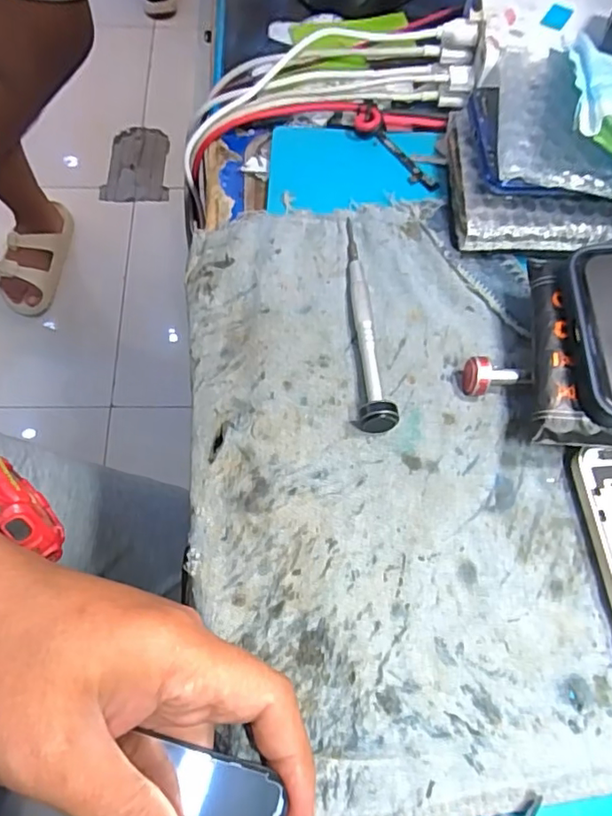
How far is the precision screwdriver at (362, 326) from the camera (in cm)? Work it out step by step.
Opposite edges: (351, 220), (369, 434)
True size across the line of sight ≈ 10.3 cm
Size in the image = √((369 - 351)² + (434 - 220)²) = 215 px
Focal length ≈ 550 px
Depth = focal length × true size / size in the image = 550 × 10.3 / 215 = 26.3 cm
